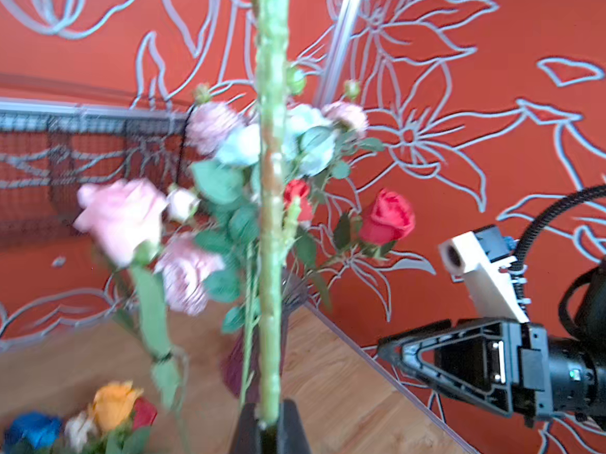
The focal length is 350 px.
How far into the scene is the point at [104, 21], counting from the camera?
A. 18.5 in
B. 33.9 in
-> A
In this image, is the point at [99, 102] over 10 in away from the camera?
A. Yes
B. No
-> A
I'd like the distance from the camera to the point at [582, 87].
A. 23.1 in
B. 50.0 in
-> A
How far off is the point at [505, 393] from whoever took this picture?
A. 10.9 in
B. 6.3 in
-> A
